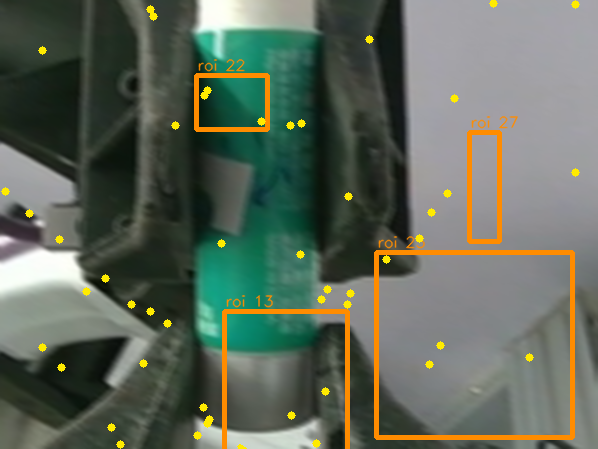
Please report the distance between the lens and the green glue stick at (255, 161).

~5.0 inches

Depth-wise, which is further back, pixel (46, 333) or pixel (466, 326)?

pixel (466, 326)

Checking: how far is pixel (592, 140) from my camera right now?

~28.0 inches

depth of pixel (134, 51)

~7.4 inches

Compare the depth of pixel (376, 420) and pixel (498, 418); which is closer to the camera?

pixel (376, 420)

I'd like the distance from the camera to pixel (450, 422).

~33.5 inches

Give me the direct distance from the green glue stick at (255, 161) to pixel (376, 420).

~1.8 inches

